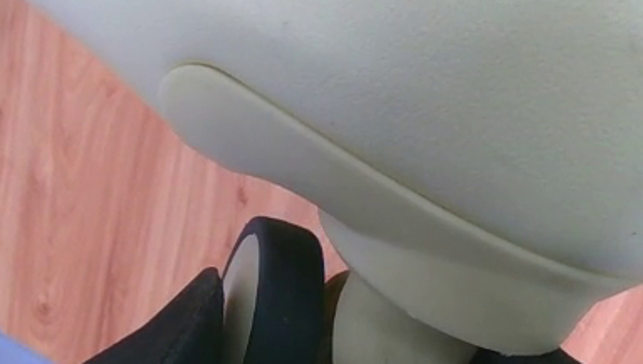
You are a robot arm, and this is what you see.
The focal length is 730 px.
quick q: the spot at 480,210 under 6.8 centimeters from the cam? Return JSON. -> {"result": false}
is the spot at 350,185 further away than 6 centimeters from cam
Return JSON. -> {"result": true}
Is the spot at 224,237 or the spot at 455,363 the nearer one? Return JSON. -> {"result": "spot at 455,363"}
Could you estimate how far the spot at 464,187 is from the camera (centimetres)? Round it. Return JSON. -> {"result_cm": 9}
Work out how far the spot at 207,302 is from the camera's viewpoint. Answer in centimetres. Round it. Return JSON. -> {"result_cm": 13}
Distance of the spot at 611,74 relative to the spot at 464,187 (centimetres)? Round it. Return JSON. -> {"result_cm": 2}
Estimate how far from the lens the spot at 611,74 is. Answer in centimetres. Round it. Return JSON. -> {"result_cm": 8}
